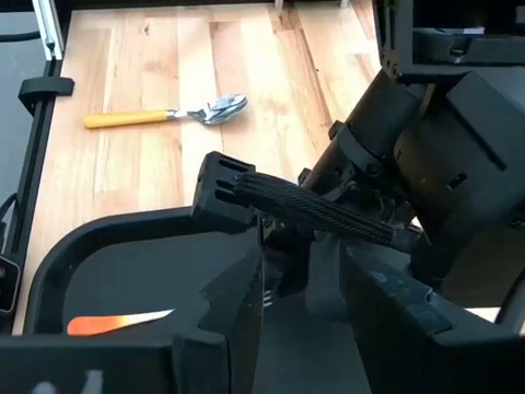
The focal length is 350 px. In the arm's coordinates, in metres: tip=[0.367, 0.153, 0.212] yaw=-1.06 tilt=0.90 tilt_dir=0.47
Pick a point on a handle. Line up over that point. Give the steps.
Handle: at (143, 116)
Going straight down, the gripper lands at: (276, 356)
Gap right in the picture ≈ -0.158 m
Gap up in the picture ≈ 0.260 m
Picture right, in the arm's axes = (cos(yaw), sin(yaw)) = (cos(-1.06), sin(-1.06)) = (0.489, -0.872)
Picture up, in the arm's axes = (-sin(yaw), cos(yaw)) = (0.872, 0.489)
Move = gap right · picture right + gap up · picture up = -0.158 · (0.489, -0.872) + 0.260 · (0.872, 0.489) = (0.149, 0.265) m
New position = tip + move = (0.367, 0.153) + (0.149, 0.265) = (0.516, 0.418) m
Length of the move = √(0.149² + 0.265²) = 0.304 m
Lined up before moving (within 0.02 m)? 0.304 ≥ 0.02, so no
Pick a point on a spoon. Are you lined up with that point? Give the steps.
Spoon: at (219, 109)
Going straight down, the gripper lands at: (276, 356)
Gap right in the picture ≈ -0.069 m
Gap up in the picture ≈ 0.271 m
Picture right, in the arm's axes = (cos(yaw), sin(yaw)) = (cos(-1.06), sin(-1.06)) = (0.489, -0.872)
Picture up, in the arm's axes = (-sin(yaw), cos(yaw)) = (0.872, 0.489)
Move = gap right · picture right + gap up · picture up = -0.069 · (0.489, -0.872) + 0.271 · (0.872, 0.489) = (0.203, 0.193) m
New position = tip + move = (0.367, 0.153) + (0.203, 0.193) = (0.570, 0.346) m
Length of the move = √(0.203² + 0.193²) = 0.280 m
Lined up (within 0.02 m)? 0.280 ≥ 0.02, so no
